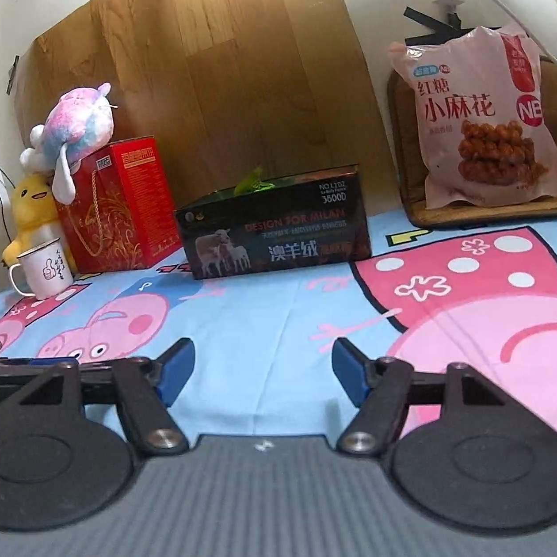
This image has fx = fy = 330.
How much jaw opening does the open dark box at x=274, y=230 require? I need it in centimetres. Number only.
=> 8.4
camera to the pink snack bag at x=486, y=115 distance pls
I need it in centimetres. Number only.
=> 30.0
